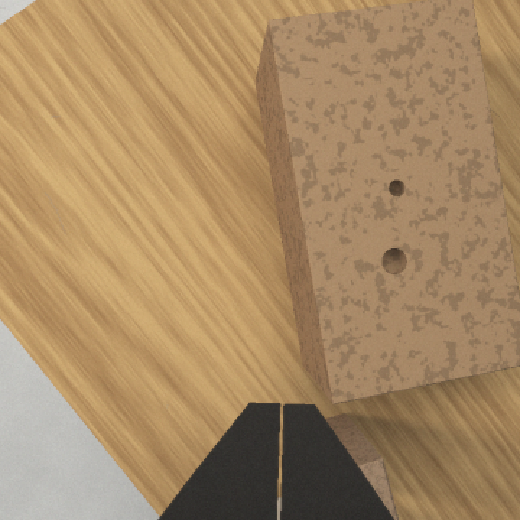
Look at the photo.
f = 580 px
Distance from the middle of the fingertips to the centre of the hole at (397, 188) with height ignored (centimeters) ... 7.9
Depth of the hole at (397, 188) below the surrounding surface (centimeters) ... 0.6
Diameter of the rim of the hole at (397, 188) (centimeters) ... 0.6
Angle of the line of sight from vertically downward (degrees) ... 4
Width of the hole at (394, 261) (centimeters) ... 0.9
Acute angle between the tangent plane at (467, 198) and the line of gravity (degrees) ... 90
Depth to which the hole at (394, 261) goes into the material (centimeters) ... 0.6
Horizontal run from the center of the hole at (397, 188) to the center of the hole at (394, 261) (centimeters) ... 2.4
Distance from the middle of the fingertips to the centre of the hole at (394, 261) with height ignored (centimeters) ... 5.9
